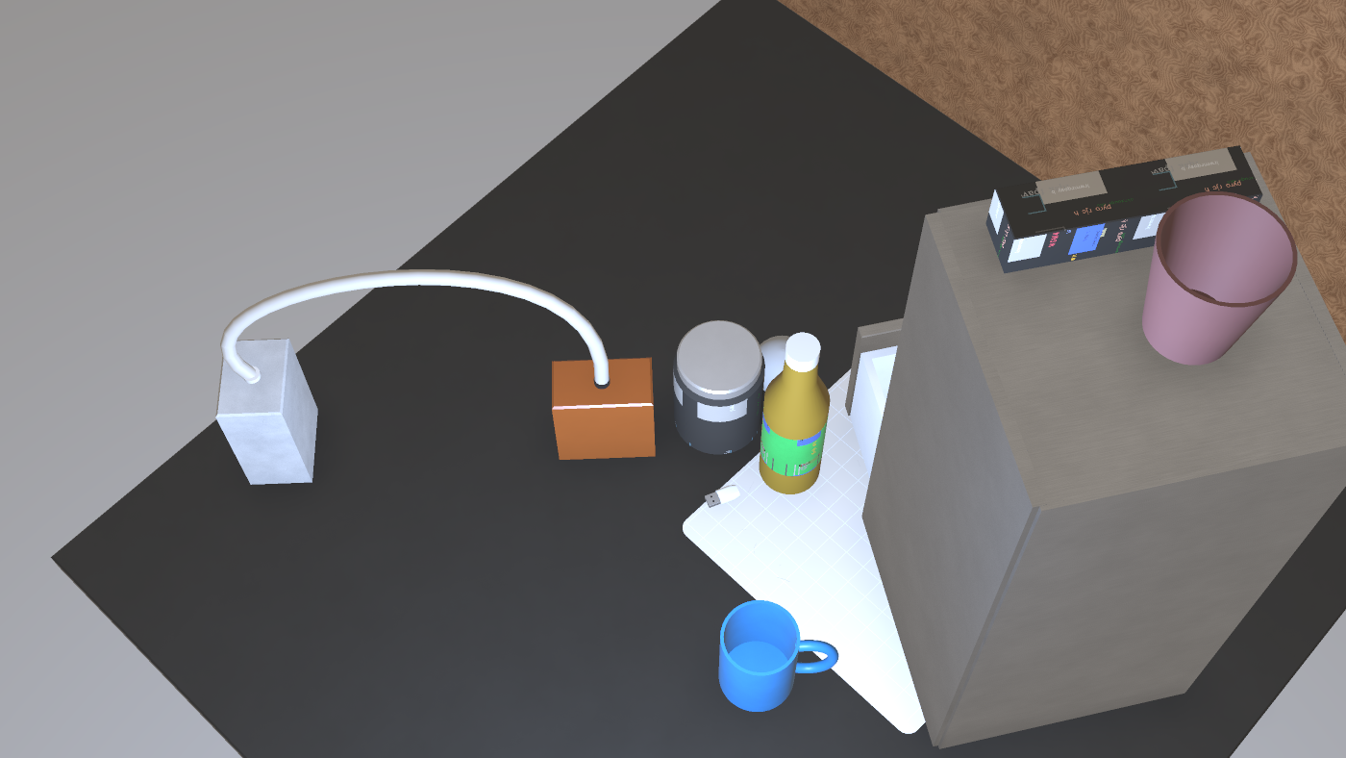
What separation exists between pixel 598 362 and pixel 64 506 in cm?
136.9

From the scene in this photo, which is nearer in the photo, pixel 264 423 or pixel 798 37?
pixel 264 423

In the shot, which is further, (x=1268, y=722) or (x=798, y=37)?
(x=1268, y=722)

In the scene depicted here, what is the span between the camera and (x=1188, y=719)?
1.519 meters

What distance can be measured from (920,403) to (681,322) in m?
0.473

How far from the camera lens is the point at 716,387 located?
1552 mm

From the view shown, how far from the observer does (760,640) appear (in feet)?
5.094

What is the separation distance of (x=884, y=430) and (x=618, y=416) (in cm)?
26.9

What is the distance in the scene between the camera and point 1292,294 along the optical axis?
45.17 inches

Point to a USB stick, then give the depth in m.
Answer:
(722, 495), 1.623 m

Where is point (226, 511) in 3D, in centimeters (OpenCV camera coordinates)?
(-43.5, 12.9, 163.1)

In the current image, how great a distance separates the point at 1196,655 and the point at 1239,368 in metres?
0.403

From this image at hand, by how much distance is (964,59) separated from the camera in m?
1.863

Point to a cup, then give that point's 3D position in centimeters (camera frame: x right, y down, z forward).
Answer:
(1217, 266), at (36.5, -7.5, 112.2)

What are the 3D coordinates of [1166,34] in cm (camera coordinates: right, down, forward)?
(47.6, -33.2, 161.5)

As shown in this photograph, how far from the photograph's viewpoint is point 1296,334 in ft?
3.713

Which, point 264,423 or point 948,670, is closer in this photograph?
point 948,670

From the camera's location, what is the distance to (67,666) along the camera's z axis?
2453 millimetres

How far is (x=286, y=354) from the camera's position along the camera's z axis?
155.3cm
